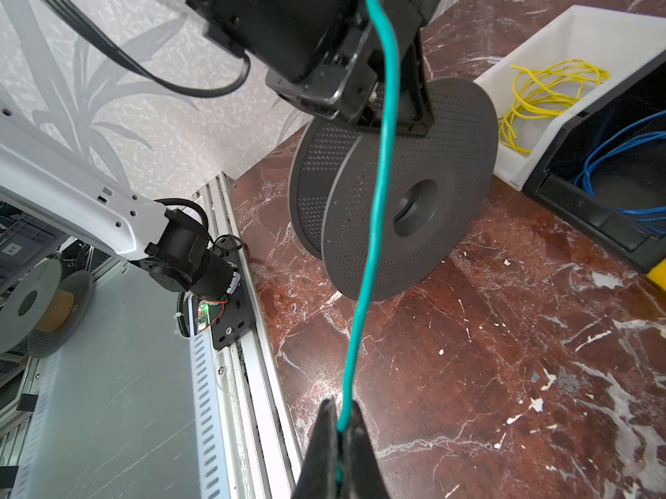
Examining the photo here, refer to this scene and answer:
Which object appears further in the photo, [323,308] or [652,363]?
[323,308]

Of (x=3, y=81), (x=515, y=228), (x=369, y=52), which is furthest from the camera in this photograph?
(x=3, y=81)

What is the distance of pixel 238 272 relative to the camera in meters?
0.469

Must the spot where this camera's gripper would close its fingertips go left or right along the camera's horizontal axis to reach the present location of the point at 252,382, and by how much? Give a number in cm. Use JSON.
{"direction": "left", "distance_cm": 10.5}

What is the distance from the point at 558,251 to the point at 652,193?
95mm

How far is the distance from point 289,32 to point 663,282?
1.010 feet

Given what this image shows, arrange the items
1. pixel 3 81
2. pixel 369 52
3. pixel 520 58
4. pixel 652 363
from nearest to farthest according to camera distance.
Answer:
pixel 369 52 → pixel 652 363 → pixel 520 58 → pixel 3 81

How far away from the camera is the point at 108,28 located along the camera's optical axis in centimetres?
46.8

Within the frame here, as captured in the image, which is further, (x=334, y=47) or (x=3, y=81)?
(x=3, y=81)

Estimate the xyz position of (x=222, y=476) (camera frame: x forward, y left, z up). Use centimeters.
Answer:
(32.1, 12.7, -24.5)

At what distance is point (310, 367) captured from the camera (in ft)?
1.119

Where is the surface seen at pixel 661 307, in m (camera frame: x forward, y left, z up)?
(0.230, -0.273, -0.045)

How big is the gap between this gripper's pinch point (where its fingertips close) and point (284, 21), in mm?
143

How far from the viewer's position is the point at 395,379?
293 millimetres

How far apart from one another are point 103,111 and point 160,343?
417 mm

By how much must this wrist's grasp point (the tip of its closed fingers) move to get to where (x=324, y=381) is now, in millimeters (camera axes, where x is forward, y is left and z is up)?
(231, 10, -92)

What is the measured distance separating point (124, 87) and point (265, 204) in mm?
321

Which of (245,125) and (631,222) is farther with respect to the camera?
(245,125)

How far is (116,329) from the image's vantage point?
0.557 meters

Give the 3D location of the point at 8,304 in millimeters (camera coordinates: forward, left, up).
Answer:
(652, 746, -118)

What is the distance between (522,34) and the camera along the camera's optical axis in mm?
457

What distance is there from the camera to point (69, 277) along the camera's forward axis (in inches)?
28.89

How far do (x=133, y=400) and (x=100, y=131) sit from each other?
1.529 feet

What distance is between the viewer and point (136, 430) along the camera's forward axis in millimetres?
409

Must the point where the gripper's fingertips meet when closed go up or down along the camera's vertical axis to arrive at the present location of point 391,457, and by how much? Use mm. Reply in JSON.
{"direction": "down", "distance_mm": 132}

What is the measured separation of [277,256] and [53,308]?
543mm

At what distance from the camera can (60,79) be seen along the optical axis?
0.481 m
